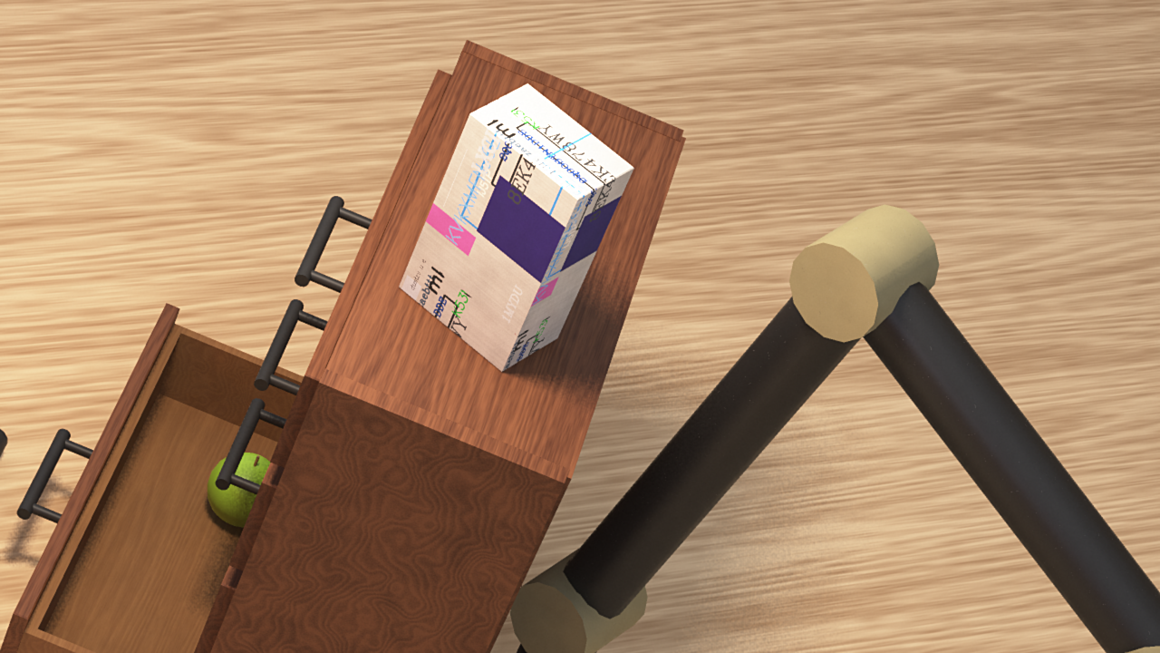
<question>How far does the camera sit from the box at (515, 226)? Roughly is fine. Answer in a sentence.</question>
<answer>From the lens, the box at (515, 226) is about 2.7 m away.</answer>
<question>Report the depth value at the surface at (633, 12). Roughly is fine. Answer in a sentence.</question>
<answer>The camera is separated from the surface at (633, 12) by 3.9 m.</answer>
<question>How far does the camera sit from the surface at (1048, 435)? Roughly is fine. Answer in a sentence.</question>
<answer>The estimated depth of the surface at (1048, 435) from the camera is 3.7 m.</answer>
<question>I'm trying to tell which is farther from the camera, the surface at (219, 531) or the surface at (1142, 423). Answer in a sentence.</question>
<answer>Depth comparison of the surface at (219, 531) and the surface at (1142, 423): the farther is the surface at (1142, 423).</answer>
